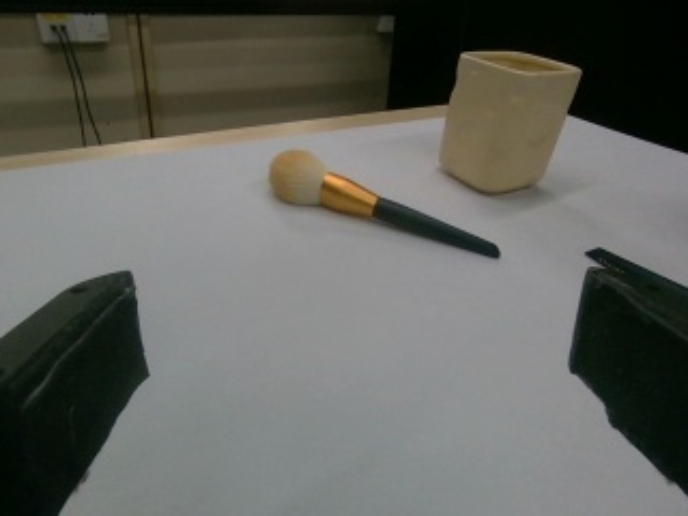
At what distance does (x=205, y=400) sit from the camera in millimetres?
213

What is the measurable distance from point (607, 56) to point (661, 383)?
3.352 feet

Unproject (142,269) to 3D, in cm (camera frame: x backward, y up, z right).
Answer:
(-29.1, -0.8, -12.9)

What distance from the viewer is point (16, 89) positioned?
1.198m

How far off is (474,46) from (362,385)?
1.163 meters

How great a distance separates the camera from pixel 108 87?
1.340m

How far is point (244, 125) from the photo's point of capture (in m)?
1.680

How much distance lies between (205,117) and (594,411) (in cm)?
157.4

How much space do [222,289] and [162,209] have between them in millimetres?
115

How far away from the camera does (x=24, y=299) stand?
0.255 metres

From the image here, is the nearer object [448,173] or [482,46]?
[448,173]

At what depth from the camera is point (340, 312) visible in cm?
27.8

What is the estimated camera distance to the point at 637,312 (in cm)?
7.2

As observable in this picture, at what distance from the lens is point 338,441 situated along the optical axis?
205 millimetres

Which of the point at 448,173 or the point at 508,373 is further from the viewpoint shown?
the point at 448,173

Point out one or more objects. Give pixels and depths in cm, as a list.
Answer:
- white wall socket plate (74, 26): 119.5 cm

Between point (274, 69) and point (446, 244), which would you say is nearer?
point (446, 244)

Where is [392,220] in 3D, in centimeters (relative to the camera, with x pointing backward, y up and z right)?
(-36.3, 2.9, 3.6)
